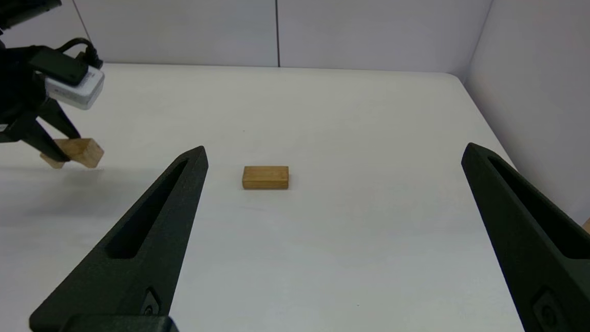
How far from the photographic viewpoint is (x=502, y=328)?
0.27 metres

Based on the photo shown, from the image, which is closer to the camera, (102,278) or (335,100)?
(102,278)

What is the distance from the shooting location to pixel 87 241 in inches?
13.47

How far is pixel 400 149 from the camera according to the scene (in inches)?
17.77

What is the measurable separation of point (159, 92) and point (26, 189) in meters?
0.25

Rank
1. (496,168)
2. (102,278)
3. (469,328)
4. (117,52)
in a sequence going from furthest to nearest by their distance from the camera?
(117,52), (469,328), (496,168), (102,278)

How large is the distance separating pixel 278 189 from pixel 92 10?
49.2 centimetres

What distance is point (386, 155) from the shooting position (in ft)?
1.44

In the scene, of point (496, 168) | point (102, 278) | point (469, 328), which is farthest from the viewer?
point (469, 328)

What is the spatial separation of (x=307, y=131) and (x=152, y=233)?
412 millimetres

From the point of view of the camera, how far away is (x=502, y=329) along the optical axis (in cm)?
27.2

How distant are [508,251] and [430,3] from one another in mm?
564

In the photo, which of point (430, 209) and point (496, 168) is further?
point (430, 209)

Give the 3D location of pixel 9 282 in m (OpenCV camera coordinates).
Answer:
(-0.263, 0.108, 0.310)

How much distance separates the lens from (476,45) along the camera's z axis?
584 mm

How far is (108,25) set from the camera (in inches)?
23.89

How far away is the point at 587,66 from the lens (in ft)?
1.16

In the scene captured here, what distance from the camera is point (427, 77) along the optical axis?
60.5 centimetres

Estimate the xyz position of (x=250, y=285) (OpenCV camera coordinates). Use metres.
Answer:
(-0.040, 0.110, 0.304)

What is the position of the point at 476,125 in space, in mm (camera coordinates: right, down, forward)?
(276, -61, 494)

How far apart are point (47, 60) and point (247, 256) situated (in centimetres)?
25.1

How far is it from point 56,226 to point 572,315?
0.43 metres

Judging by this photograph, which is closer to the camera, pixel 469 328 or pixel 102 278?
pixel 102 278
